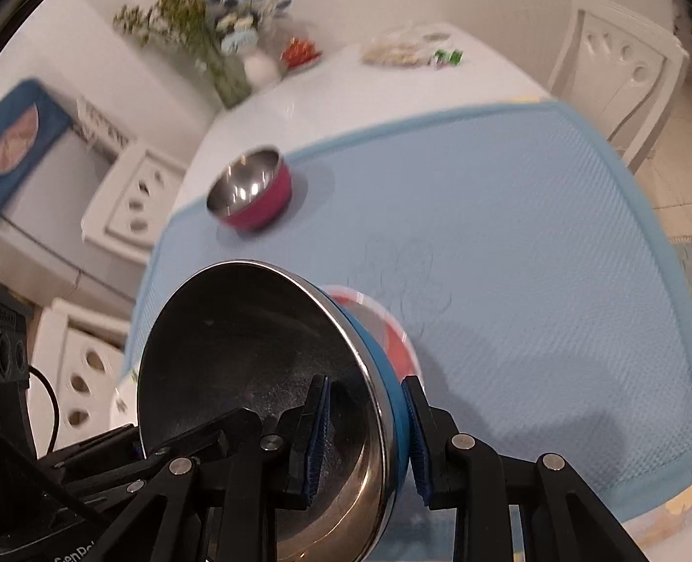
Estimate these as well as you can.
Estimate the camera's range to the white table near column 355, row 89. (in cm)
About 51.5 centimeters.
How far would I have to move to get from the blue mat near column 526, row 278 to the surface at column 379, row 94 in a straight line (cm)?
About 42.8 centimeters.
